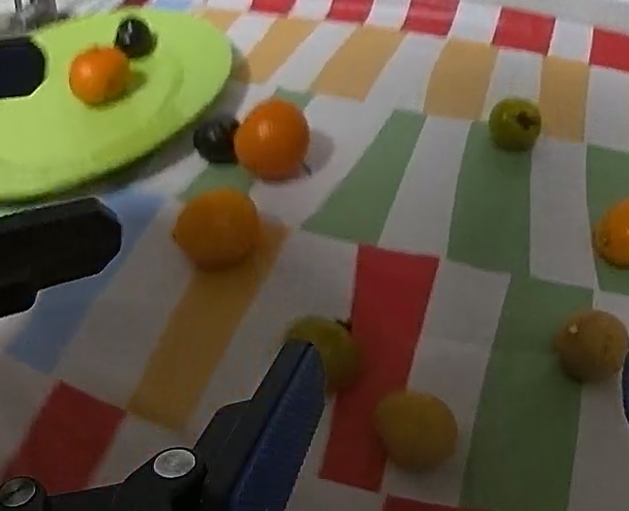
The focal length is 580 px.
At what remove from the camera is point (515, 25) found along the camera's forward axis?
40.0 cm

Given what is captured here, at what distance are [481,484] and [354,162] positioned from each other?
0.180m

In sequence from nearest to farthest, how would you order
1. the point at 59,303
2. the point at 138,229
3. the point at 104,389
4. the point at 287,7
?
1. the point at 104,389
2. the point at 59,303
3. the point at 138,229
4. the point at 287,7

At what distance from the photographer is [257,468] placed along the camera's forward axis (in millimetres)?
87

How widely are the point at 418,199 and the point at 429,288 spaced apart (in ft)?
0.187

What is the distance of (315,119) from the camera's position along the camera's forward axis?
33.6cm

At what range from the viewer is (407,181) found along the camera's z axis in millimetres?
292

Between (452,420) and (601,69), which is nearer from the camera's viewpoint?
(452,420)

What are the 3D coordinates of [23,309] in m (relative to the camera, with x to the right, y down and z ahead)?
(-0.063, 0.013, 0.113)

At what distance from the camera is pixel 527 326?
8.81 inches

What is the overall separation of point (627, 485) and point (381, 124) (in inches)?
9.20

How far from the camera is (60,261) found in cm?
11.8

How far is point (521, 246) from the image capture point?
25.5cm

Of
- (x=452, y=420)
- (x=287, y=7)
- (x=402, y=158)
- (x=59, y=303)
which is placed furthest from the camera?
(x=287, y=7)

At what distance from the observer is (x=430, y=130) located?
1.055 ft

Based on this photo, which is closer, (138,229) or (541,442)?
(541,442)

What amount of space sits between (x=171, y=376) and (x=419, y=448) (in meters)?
0.100

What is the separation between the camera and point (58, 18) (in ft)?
1.595

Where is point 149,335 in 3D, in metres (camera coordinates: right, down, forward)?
(-0.069, 0.034, 0.234)

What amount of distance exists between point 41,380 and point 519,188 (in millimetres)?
246

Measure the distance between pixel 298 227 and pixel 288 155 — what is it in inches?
1.40

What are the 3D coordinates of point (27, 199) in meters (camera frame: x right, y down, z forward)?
(-0.160, -0.025, 0.293)
